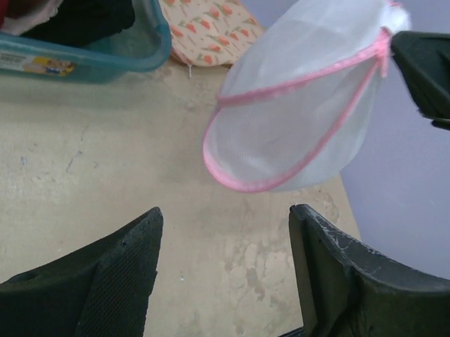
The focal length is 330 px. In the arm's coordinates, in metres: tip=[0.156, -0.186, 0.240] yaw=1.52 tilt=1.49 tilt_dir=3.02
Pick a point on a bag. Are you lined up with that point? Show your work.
Bag: pixel (287, 127)
Where the gripper would land if it went straight down: (48, 299)
Error right in the picture ≈ 0.065 m
Error up in the picture ≈ 0.098 m
Picture right, in the arm's axes = (cos(yaw), sin(yaw)) = (cos(1.52), sin(1.52)) = (0.051, 0.999)
Picture up, in the arm's axes = (-sin(yaw), cos(yaw)) = (-0.999, 0.051)
Move = error right × picture right + error up × picture up = 0.065 × (0.051, 0.999) + 0.098 × (-0.999, 0.051) = (-0.095, 0.070) m
New position = tip + move = (0.156, -0.186) + (-0.095, 0.070) = (0.061, -0.116) m
Distance to move = √((-0.095)² + 0.070²) = 0.118 m
Lined up (within 0.02 m)? 0.118 ≥ 0.02, so no
